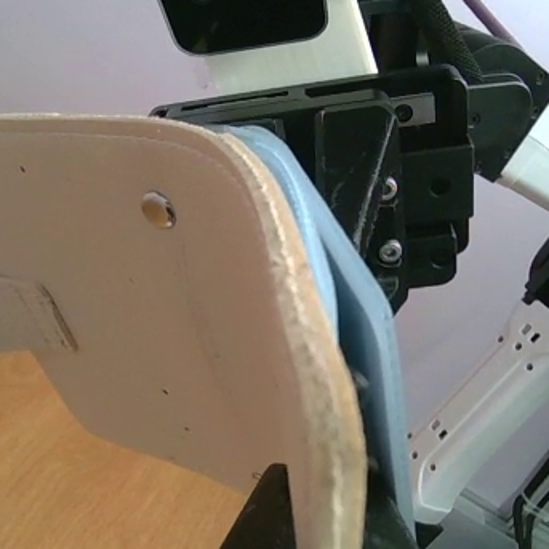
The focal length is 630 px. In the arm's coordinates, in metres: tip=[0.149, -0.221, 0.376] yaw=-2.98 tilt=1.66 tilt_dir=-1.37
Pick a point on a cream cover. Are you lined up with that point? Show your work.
Cream cover: at (128, 328)
Going straight down, the gripper lands at: (319, 497)
Offset right in the image ≈ -0.039 m
Offset up in the image ≈ 0.038 m
Image right, in the arm's axes = (cos(yaw), sin(yaw)) = (cos(-2.98), sin(-2.98)) = (-0.987, -0.161)
Image up, in the arm's axes = (-sin(yaw), cos(yaw)) = (0.161, -0.987)
Move = offset right × image right + offset up × image up = -0.039 × (-0.987, -0.161) + 0.038 × (0.161, -0.987) = (0.045, -0.031) m
Target = tip + move = (0.149, -0.221) + (0.045, -0.031) = (0.194, -0.252) m
Distance to move = √(0.045² + (-0.031)²) = 0.055 m
Lined up (within 0.02 m)? 0.055 ≥ 0.02, so no
